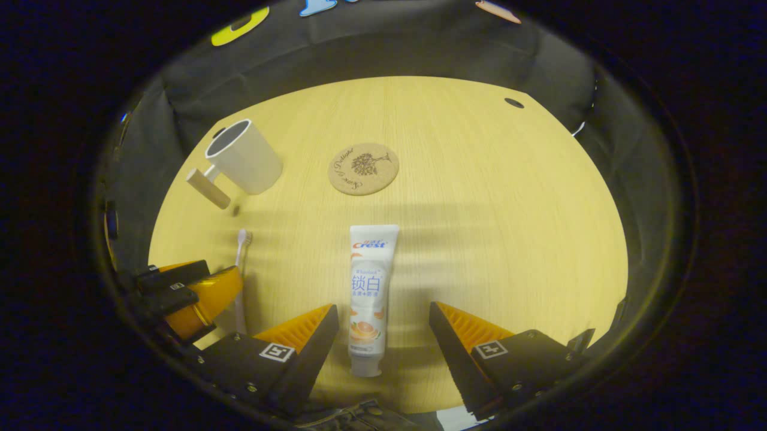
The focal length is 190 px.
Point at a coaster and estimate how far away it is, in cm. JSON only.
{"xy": [363, 168], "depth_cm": 21.9}
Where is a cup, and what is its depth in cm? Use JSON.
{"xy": [241, 154], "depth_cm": 15.5}
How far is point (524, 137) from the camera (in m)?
0.233
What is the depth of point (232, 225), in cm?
20.4
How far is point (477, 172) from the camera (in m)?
0.208
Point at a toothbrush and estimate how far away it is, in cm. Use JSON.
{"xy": [243, 237], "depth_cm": 18.5}
